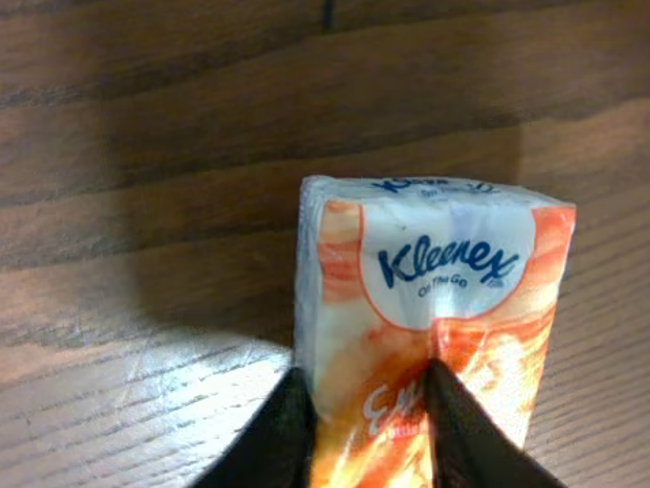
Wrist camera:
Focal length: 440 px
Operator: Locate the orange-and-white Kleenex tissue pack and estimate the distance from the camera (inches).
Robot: column 436, row 258, 3 inches
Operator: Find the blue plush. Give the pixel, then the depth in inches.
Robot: I can't answer that: there isn't a blue plush in the photo.
